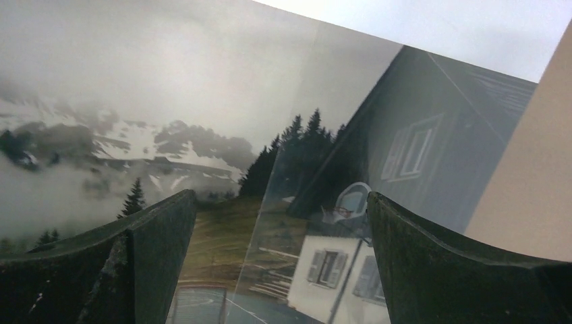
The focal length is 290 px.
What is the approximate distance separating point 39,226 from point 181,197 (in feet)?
0.391

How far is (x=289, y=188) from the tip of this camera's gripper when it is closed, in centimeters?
1.9

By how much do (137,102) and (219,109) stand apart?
4.5cm

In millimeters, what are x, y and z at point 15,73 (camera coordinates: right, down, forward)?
(-147, -46, 154)

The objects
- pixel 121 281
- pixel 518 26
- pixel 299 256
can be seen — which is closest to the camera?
pixel 121 281

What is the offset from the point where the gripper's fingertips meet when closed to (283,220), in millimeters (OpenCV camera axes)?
(1, 16, 24)

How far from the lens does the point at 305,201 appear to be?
0.169 metres

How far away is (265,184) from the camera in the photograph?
0.167 meters

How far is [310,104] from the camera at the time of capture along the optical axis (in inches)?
6.07

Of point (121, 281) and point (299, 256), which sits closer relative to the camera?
point (121, 281)

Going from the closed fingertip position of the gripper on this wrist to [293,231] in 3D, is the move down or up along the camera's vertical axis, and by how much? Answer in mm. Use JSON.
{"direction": "down", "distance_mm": 24}

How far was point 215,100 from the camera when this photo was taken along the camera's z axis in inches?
6.13

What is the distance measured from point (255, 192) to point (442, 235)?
104 mm

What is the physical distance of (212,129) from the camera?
16.0 centimetres

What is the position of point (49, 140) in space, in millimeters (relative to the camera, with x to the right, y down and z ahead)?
(-137, -11, 164)

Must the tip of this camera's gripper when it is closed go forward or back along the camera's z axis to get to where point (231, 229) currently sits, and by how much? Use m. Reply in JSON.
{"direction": "forward", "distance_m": 0.027}

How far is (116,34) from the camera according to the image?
0.148 meters

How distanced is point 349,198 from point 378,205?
0.040 metres

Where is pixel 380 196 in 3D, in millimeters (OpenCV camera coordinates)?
(41, 16, 135)

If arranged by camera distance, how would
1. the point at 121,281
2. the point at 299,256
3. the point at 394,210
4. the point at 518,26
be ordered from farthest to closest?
the point at 299,256 → the point at 518,26 → the point at 394,210 → the point at 121,281

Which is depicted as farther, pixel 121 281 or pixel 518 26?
pixel 518 26

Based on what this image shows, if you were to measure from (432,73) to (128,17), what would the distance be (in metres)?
0.155

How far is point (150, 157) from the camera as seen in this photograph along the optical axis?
0.165 metres

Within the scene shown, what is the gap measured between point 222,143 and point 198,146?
14 mm

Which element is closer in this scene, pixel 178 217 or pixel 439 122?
pixel 178 217

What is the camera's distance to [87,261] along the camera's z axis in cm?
7.1

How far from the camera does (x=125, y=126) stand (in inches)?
6.32
